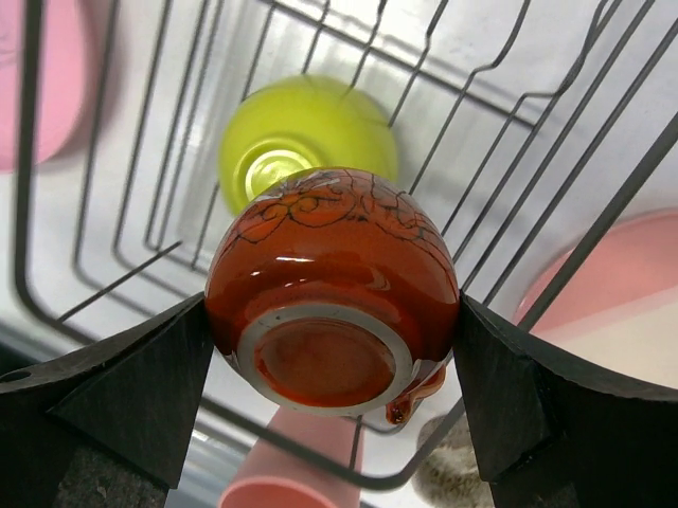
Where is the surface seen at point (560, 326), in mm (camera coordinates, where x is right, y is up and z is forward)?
(152, -53, 295)

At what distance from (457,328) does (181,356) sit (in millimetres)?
85

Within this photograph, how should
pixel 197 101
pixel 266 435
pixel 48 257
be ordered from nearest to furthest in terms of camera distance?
pixel 266 435 → pixel 197 101 → pixel 48 257

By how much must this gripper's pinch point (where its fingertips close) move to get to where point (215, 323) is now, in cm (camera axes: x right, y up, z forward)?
(-3.4, -0.3, -2.5)

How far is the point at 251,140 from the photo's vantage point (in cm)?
21.1

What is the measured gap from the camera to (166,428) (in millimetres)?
108

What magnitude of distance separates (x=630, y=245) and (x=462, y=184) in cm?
11.4

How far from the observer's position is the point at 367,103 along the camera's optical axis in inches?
10.06

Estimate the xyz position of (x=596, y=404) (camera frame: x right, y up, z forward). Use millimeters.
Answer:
(37, -23, 61)

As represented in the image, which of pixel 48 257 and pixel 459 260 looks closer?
pixel 459 260

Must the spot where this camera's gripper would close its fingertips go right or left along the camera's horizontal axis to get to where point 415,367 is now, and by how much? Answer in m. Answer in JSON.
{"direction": "right", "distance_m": 0.025}

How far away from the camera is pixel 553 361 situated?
8.6 centimetres

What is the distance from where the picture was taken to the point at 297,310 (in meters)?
0.109

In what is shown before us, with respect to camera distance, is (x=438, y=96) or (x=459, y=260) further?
(x=459, y=260)

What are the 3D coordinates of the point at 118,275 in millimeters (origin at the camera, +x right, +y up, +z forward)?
(-201, -21, 362)

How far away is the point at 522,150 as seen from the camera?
26.2cm

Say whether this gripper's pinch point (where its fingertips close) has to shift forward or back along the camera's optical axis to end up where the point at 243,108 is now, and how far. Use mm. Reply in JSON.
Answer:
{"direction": "forward", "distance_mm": 71}

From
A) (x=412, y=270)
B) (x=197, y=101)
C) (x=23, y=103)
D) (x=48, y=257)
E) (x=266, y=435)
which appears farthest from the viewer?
(x=48, y=257)

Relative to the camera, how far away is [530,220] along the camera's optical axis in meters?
0.276

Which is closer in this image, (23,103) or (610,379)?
(610,379)

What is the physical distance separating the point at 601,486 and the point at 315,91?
0.207 meters

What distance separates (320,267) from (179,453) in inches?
2.63

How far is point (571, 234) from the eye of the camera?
0.900 ft

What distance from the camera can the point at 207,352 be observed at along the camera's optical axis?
13.8 centimetres

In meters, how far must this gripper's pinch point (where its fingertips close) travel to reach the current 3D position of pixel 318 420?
0.167

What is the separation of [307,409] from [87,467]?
0.224ft

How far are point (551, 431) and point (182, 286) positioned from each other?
1.079ft
